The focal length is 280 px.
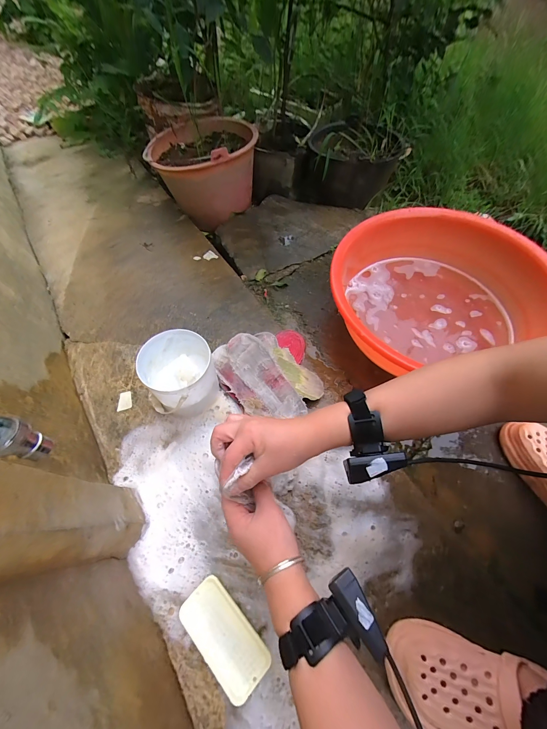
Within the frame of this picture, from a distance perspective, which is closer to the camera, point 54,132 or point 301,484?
point 301,484

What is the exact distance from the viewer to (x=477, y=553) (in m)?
0.470

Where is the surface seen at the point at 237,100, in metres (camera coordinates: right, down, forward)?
(-0.164, -1.207, 1.275)

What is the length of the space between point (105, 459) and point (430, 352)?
0.694 m

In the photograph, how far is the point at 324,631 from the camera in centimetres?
25.9

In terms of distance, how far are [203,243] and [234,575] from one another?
0.824 meters

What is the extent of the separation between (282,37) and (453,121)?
2.358ft

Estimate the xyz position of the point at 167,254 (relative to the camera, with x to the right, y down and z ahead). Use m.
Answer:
(-0.315, -0.328, 0.832)

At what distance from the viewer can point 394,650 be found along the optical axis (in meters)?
0.374

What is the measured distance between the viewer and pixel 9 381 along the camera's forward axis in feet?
1.276

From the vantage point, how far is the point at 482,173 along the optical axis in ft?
3.638

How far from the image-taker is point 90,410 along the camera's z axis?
566 mm

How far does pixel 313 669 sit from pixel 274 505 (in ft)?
0.455

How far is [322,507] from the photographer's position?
0.487 meters

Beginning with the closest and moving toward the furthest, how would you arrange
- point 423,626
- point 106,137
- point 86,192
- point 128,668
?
point 128,668
point 423,626
point 86,192
point 106,137

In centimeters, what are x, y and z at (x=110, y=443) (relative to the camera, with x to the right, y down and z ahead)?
(-31.0, 15.1, 53.2)

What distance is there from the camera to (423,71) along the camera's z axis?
3.616 feet

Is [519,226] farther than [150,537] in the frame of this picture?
Yes

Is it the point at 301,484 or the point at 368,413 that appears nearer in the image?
the point at 368,413

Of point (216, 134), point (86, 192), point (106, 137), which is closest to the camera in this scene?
point (216, 134)

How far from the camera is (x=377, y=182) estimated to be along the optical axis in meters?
0.931

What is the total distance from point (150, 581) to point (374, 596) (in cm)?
34.4

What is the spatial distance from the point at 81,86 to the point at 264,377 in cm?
141.9
